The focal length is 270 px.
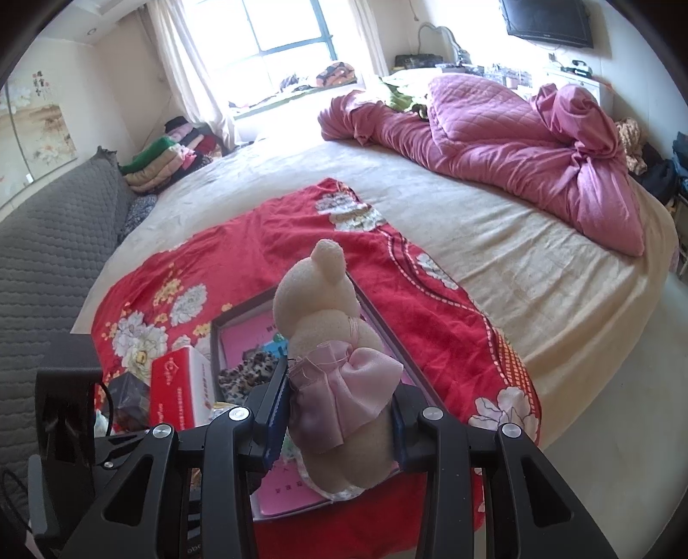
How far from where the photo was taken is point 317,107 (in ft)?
7.758

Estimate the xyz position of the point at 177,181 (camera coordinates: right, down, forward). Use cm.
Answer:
(-116.1, -81.7, 153.5)

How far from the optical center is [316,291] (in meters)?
0.109

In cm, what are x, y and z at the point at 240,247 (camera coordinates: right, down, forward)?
(-23.0, -11.0, 58.3)

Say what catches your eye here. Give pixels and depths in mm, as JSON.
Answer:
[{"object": "plush bear", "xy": [333, 366], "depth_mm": 93}]

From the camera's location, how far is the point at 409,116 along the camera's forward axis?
0.728 meters

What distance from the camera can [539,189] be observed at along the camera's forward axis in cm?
39.5

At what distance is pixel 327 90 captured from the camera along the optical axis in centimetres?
227.7

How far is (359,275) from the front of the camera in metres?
0.411

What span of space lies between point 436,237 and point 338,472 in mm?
425

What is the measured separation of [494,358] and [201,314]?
0.480 metres

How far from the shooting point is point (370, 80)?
7.077 feet

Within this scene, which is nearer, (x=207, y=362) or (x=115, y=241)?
(x=207, y=362)

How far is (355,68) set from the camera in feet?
7.121

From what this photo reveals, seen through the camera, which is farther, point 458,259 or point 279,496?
point 458,259

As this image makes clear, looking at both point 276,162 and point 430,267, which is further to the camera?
point 276,162

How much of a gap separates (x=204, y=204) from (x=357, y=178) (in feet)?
2.061

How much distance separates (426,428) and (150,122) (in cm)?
312.5
